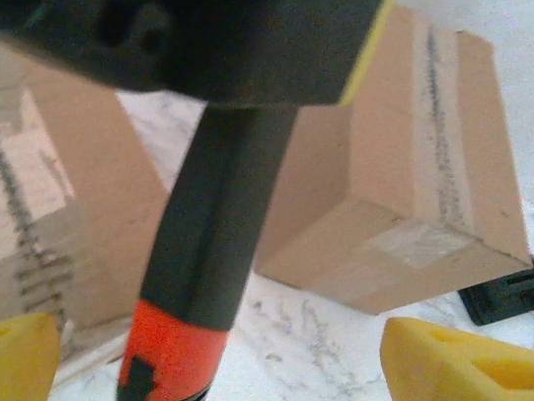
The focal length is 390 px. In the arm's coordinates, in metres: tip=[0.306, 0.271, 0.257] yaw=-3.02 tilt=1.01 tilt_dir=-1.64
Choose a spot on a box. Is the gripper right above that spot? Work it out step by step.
Box: at (394, 211)
Where the gripper would land: (220, 333)
Offset right in the image ≈ 0.134 m
Offset up in the image ≈ 0.092 m
Image right, in the arm's axes = (cos(yaw), sin(yaw)) = (cos(-3.02), sin(-3.02)) = (-0.993, -0.121)
Image up, in the arm's axes = (-sin(yaw), cos(yaw)) = (0.121, -0.993)
Move = offset right × image right + offset up × image up = 0.134 × (-0.993, -0.121) + 0.092 × (0.121, -0.993) = (-0.122, -0.108) m
Goal = tip + move = (0.306, 0.271) + (-0.122, -0.108) = (0.184, 0.163) m
Length of the move = √((-0.122)² + (-0.108)²) = 0.163 m
Lined up (within 0.02 m)? 0.163 ≥ 0.02, so no
